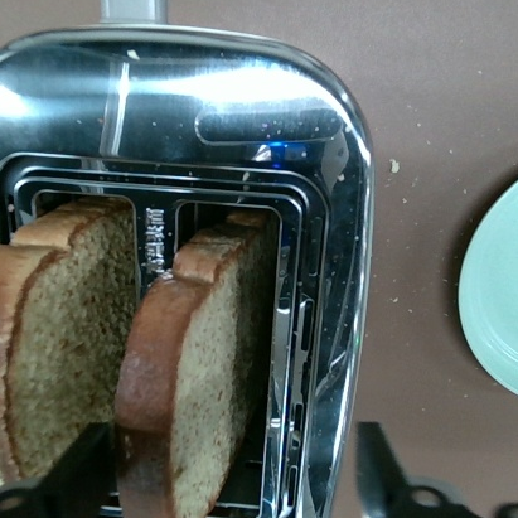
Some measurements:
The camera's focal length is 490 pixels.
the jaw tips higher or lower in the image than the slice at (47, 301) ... lower
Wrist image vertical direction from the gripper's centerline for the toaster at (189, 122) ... up
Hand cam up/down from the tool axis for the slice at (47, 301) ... up
